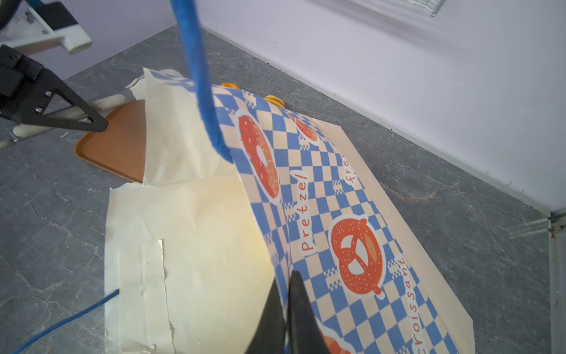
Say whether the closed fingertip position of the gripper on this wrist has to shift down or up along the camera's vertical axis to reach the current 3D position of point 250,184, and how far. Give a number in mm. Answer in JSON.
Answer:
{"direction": "up", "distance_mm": 44}

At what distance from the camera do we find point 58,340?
0.270m

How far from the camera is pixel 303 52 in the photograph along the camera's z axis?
54.2 centimetres

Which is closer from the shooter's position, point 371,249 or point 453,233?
point 371,249

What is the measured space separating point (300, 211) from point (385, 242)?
3.85 inches

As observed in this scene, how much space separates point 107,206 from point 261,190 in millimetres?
416

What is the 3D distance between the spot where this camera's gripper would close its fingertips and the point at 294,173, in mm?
85

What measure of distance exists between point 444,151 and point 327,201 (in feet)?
1.538

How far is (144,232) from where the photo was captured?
1.122 ft

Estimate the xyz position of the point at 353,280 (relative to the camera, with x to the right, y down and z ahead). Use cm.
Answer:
(5.2, 8.1, 15.5)

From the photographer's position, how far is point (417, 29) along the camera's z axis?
382 millimetres

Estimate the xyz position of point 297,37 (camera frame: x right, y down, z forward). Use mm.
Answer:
(28, -330, 527)

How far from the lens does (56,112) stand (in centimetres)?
25.5

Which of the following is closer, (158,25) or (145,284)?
(145,284)

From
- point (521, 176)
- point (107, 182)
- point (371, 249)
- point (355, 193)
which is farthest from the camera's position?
point (521, 176)

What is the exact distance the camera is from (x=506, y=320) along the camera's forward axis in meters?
0.320

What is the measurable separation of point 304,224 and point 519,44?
460mm

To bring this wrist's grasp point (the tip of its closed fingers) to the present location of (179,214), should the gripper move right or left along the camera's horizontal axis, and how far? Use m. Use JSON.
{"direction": "left", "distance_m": 0.191}

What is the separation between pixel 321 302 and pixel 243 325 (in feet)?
0.729

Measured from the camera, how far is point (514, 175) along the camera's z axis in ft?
1.463

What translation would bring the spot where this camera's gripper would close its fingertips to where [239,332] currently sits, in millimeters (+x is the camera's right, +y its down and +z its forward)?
(-67, 171, 194)

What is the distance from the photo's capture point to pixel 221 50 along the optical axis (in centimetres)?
61.1

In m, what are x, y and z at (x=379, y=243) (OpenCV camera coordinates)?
(0.087, 0.064, 0.186)

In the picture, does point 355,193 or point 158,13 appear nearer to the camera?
point 355,193

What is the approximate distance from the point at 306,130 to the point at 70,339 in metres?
0.412

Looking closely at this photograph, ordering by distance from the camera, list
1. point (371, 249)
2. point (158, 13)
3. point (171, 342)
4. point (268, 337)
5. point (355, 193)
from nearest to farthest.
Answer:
point (268, 337) → point (371, 249) → point (355, 193) → point (171, 342) → point (158, 13)

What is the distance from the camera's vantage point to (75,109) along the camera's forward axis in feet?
0.864
